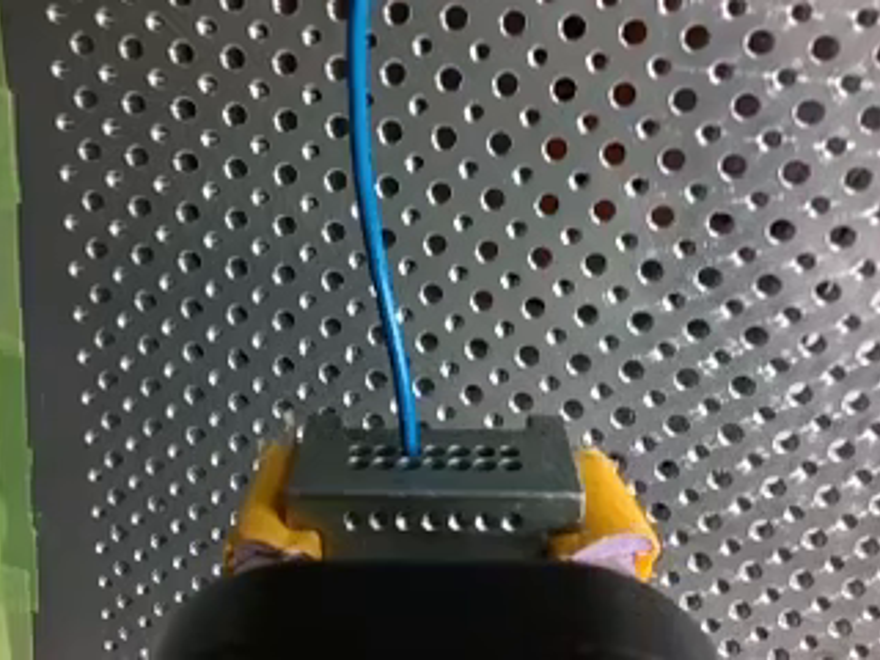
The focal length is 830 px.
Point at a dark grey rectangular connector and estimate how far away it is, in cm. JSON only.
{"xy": [471, 501], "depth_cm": 11.2}
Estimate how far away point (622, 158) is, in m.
0.29
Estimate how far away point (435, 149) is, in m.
0.30
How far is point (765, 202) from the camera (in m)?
0.29
